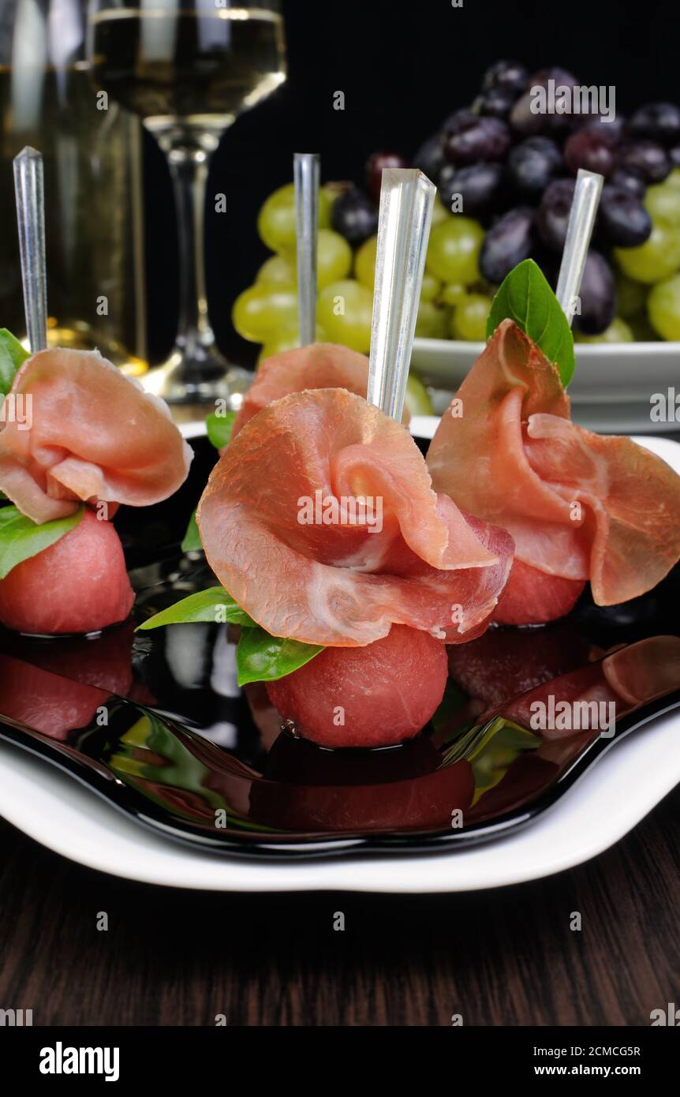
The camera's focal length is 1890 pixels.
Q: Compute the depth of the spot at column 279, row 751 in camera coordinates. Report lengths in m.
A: 0.321 m
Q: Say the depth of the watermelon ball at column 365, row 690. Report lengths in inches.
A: 12.6 in
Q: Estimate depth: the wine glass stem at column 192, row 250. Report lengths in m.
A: 0.664 m
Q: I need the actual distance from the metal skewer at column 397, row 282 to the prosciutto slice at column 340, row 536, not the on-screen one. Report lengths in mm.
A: 44 mm
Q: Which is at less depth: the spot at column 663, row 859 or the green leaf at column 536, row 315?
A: the spot at column 663, row 859
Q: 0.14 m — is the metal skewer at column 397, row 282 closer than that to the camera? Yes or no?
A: no
